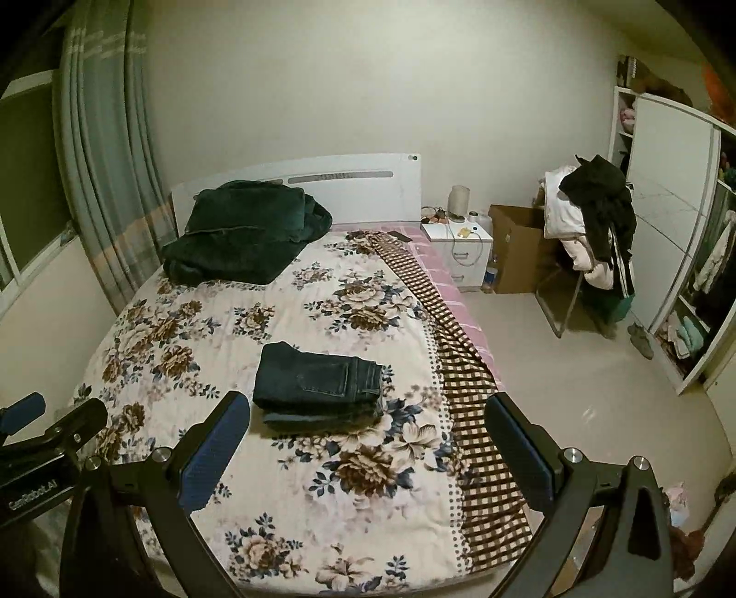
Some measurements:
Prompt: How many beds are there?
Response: One

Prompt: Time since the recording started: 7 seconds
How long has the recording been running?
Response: 7 seconds

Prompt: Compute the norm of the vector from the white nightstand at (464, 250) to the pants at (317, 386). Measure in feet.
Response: 4.9

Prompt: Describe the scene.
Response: A bedroom has a large bed with a floral sheet, holding folded jeans and a bundled dark green blanket. To the right are a white nightstand, a cardboard box, a chair piled with clothes and an open wardrobe. Dark gripper parts are visible along the lower edge, and a curtain hangs by the window on the left.

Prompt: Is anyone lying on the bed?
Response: No, nobody is.

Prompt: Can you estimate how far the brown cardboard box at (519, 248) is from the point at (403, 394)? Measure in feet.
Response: 5.0

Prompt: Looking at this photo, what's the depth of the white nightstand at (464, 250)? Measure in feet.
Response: 5.9

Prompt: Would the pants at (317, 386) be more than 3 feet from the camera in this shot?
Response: nope

